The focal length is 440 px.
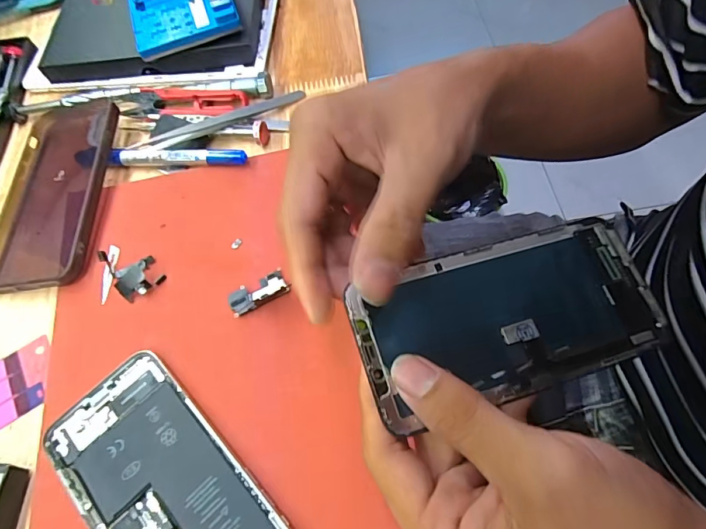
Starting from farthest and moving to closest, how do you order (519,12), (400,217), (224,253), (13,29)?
1. (519,12)
2. (13,29)
3. (224,253)
4. (400,217)

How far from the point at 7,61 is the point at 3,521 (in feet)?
1.163

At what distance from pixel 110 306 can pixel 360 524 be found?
0.622 feet

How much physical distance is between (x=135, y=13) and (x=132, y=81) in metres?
0.052

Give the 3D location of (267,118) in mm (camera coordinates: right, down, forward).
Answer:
(-64, -109, 329)

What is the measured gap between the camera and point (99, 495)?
0.708 ft

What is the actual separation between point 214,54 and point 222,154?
0.103 m

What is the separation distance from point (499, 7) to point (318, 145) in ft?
5.770

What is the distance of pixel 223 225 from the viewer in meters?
0.288

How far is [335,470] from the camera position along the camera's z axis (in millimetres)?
219

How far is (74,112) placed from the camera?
0.342m

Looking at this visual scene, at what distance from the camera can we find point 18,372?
0.857 ft

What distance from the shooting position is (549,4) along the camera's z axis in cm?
158.9

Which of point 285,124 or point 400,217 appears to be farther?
point 285,124

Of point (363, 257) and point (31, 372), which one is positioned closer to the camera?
point (363, 257)

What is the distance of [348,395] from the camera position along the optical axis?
0.775 ft

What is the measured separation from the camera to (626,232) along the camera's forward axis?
0.416 meters

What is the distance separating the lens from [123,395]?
23.7 centimetres

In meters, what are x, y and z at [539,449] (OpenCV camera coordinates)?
(0.060, 0.059, 0.141)

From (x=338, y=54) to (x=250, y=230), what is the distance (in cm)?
17.7

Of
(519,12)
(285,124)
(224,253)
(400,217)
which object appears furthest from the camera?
(519,12)

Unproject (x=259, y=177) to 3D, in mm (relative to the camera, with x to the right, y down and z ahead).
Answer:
(-64, -59, 301)

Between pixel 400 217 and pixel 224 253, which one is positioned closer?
pixel 400 217
